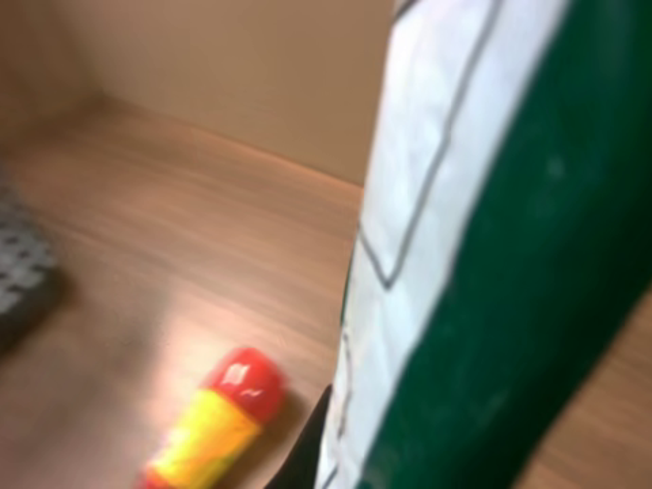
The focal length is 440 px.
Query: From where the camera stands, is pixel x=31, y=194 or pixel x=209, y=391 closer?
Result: Pixel x=209, y=391
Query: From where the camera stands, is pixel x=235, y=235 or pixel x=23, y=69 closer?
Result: Pixel x=235, y=235
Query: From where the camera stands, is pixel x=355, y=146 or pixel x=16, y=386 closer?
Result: Pixel x=16, y=386
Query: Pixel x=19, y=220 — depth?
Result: Roughly 48.7 centimetres
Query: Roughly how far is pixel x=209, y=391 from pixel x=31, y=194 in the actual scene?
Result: Roughly 50.1 centimetres
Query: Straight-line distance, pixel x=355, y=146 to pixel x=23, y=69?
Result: Roughly 61.7 centimetres
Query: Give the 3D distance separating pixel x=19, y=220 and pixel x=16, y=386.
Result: Roughly 17.1 centimetres
